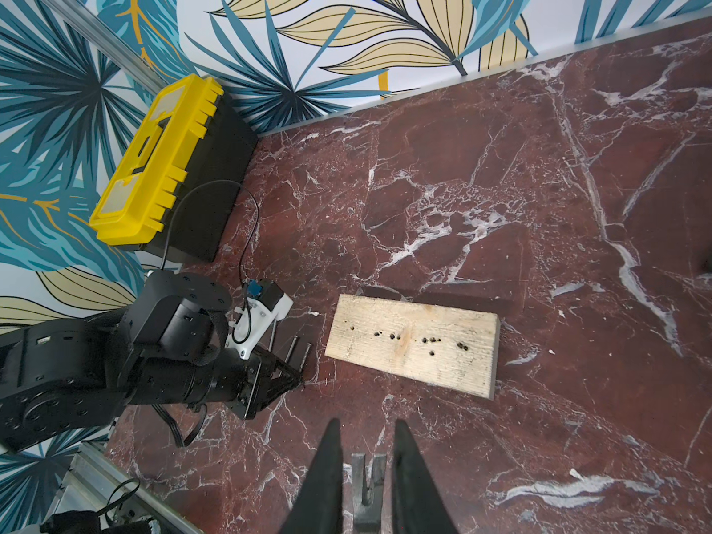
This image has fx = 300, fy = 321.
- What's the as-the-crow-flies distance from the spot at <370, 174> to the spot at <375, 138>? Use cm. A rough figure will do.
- 8 cm
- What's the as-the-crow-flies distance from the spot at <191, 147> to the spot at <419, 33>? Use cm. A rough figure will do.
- 46 cm
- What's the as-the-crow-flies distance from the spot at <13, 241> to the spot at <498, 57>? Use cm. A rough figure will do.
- 90 cm
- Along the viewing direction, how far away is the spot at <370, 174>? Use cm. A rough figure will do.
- 53 cm
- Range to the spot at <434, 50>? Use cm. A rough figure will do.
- 51 cm
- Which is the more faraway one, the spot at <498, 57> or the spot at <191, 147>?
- the spot at <191, 147>
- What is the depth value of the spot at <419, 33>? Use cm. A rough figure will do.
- 50 cm
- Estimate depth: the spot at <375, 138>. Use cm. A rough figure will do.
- 56 cm
